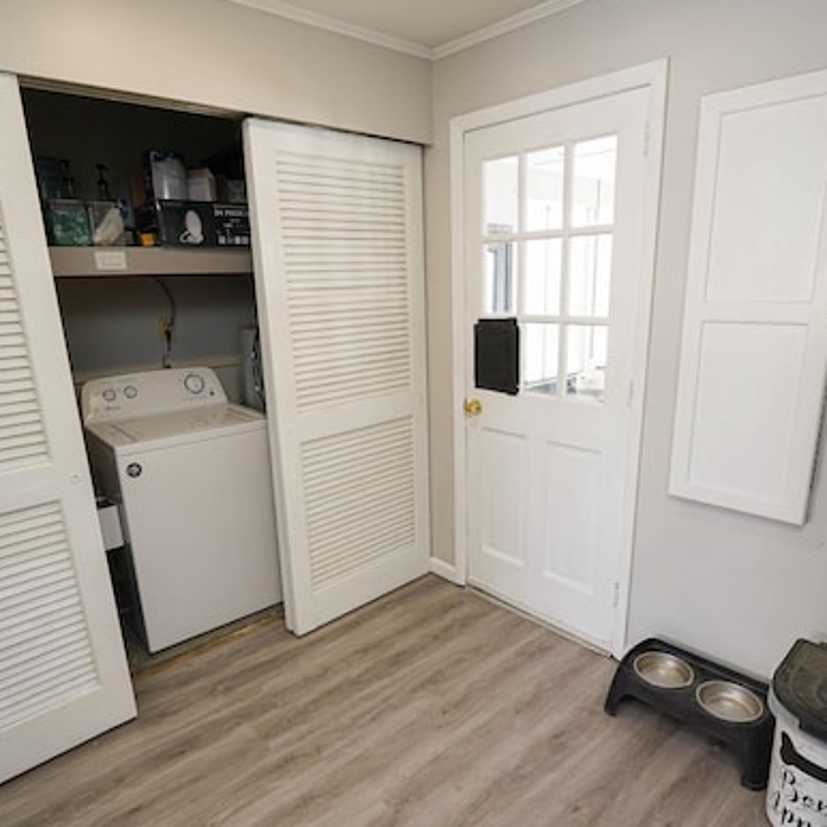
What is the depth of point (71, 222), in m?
1.990
